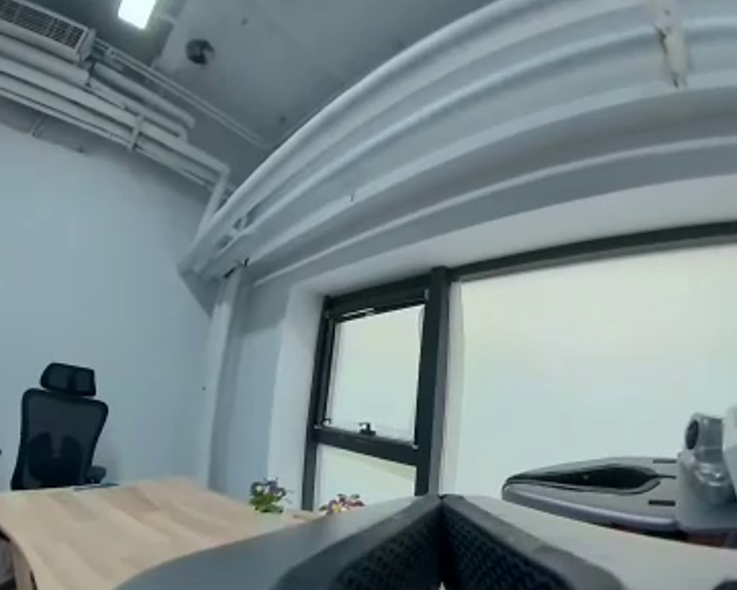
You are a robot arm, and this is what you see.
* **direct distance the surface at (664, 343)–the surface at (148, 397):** 10.2 feet
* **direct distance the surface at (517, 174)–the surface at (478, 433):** 3.5 feet
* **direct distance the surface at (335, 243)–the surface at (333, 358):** 2.3 feet
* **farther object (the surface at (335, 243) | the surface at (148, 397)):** the surface at (148, 397)
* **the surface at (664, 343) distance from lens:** 2.6 feet
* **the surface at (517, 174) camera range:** 3.4 feet
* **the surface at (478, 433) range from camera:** 3.8 feet
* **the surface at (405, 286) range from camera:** 5.4 feet
